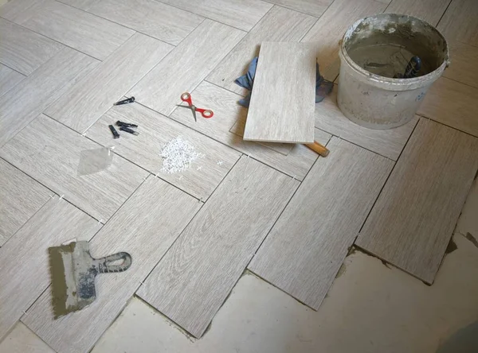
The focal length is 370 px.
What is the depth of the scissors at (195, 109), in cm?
144.0
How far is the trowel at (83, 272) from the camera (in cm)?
111.3
